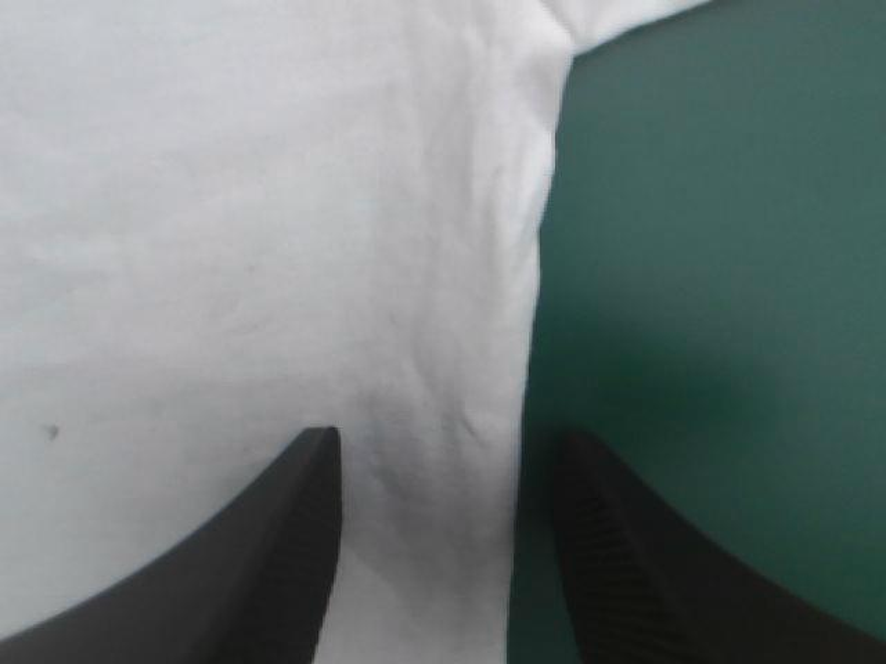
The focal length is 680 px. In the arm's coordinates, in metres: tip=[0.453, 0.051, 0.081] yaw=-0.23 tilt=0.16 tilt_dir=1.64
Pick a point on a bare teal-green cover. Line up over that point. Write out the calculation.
Bare teal-green cover: pixel (720, 277)
Where the gripper would land: (449, 479)
Gap right in the image ≈ 0.044 m
Gap up in the image ≈ 0.038 m
Image right, in the arm's axes = (cos(yaw), sin(yaw)) = (cos(-0.23), sin(-0.23)) = (0.974, -0.228)
Image up, in the arm's axes = (-sin(yaw), cos(yaw)) = (0.228, 0.974)
Move = gap right × image right + gap up × image up = 0.044 × (0.974, -0.228) + 0.038 × (0.228, 0.974) = (0.052, 0.027) m
Target = tip + move = (0.453, 0.051) + (0.052, 0.027) = (0.505, 0.078) m
Length of the move = √(0.052² + 0.027²) = 0.059 m
Lined up before moving (within 0.02 m)? 0.059 ≥ 0.02, so no
